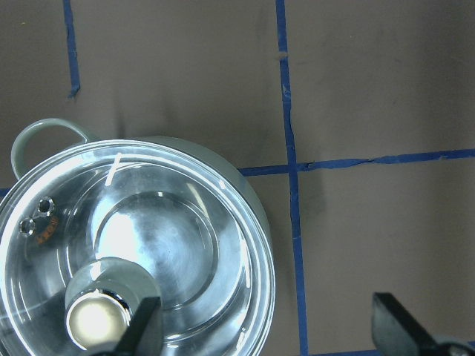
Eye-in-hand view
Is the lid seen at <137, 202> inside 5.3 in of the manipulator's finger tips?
nope
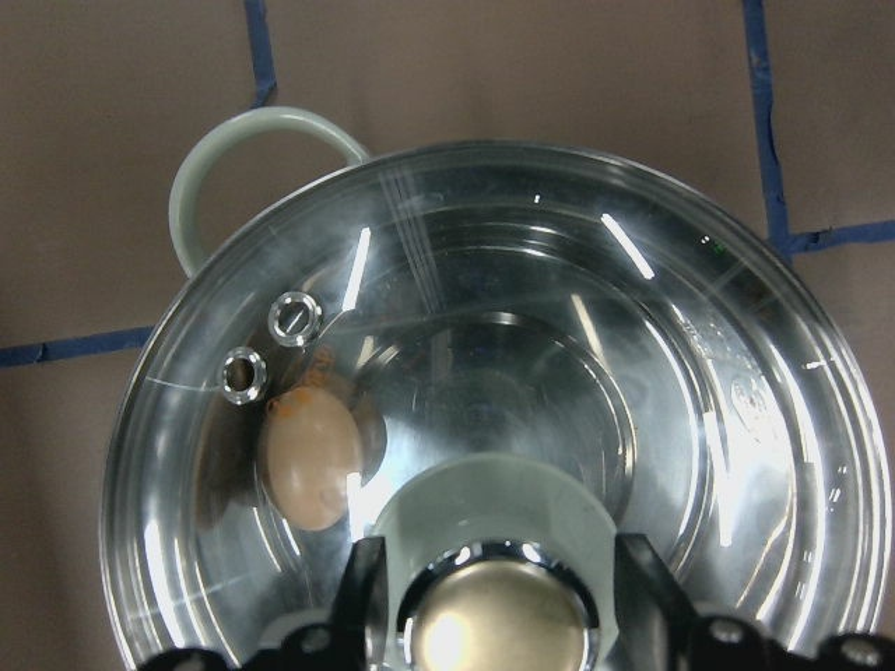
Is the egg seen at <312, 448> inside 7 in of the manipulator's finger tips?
yep
